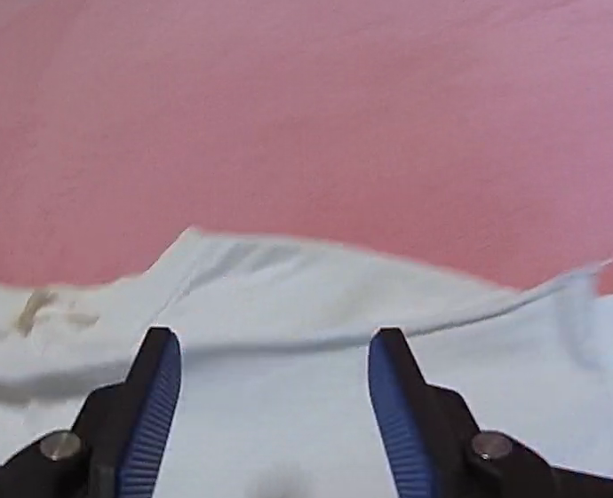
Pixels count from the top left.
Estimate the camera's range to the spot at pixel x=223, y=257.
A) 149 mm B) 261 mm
B
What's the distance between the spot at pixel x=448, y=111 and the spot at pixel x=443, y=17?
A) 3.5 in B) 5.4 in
A
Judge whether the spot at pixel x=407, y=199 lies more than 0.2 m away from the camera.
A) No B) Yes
B
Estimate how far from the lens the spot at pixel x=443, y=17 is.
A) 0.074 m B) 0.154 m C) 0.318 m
C
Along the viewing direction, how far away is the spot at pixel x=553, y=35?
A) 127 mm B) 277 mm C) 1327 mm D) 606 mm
B
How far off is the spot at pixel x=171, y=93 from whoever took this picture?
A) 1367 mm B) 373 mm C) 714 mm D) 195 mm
B
